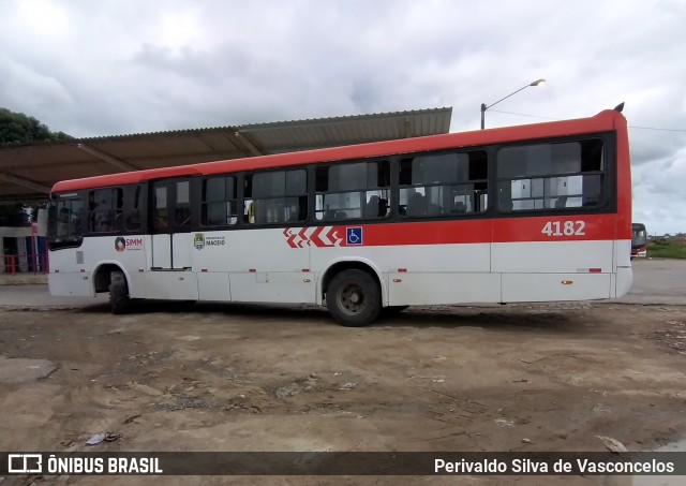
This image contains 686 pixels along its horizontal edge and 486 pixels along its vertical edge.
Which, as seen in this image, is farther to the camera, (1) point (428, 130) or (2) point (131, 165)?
(2) point (131, 165)

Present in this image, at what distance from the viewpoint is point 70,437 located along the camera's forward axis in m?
3.86

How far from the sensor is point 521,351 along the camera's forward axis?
607 centimetres

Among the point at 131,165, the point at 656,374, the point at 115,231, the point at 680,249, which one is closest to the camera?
the point at 656,374

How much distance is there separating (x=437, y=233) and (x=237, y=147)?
10384 millimetres

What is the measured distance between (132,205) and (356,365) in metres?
6.97

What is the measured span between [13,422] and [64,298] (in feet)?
37.4

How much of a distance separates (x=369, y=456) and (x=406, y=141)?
17.8 feet

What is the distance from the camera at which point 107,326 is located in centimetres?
888

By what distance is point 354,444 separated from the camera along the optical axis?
352 cm

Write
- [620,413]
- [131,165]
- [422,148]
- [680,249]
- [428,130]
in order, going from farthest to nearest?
[680,249], [131,165], [428,130], [422,148], [620,413]

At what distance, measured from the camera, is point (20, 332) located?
8508mm

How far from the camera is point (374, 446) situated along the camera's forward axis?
3.48 metres

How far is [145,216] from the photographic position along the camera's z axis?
9945 millimetres

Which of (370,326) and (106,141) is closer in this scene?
(370,326)

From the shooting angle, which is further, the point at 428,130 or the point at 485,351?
the point at 428,130

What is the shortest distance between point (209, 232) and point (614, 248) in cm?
700

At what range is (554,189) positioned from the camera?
6.73 meters

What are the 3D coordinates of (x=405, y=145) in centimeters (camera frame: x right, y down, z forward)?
(103, -160, 757)

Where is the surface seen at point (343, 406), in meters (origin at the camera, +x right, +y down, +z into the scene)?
(0.01, 1.53, 4.34)

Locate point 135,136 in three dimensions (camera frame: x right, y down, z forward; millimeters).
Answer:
(-6670, -3412, 14852)

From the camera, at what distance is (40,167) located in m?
19.1

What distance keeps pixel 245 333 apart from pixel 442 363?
140 inches
